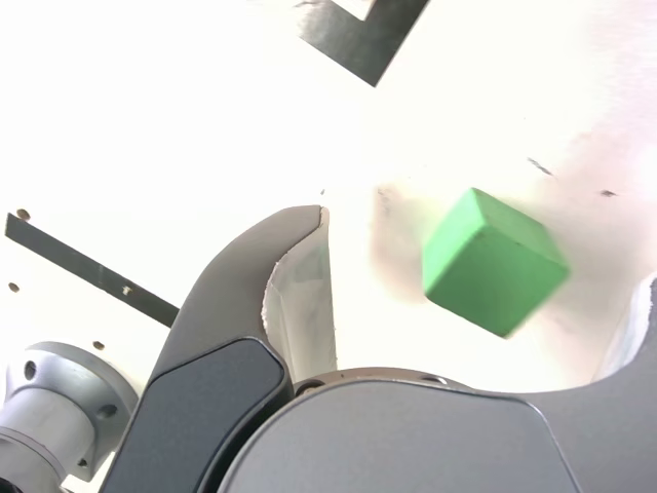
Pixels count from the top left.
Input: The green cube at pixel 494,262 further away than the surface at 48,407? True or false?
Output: false
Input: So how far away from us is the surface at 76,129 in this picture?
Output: 20.2 cm
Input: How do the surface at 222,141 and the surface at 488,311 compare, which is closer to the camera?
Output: the surface at 488,311
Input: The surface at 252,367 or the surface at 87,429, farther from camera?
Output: the surface at 87,429
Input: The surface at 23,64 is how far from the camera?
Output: 19.1 cm
